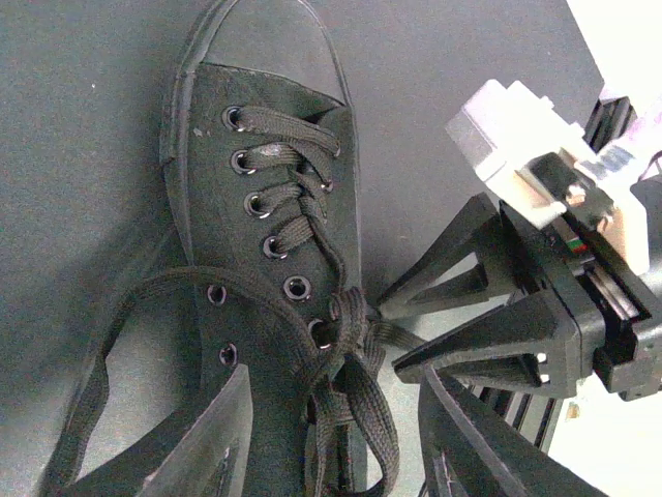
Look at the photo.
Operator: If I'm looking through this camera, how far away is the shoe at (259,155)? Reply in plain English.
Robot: About 0.144 metres from the camera.
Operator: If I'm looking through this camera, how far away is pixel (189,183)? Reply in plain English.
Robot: About 0.142 metres from the camera.
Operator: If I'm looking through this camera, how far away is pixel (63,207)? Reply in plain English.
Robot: About 0.147 metres from the camera.
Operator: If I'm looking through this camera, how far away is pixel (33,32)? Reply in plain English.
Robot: About 0.150 metres from the camera.
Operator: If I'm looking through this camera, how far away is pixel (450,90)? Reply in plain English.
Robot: About 0.304 metres from the camera.
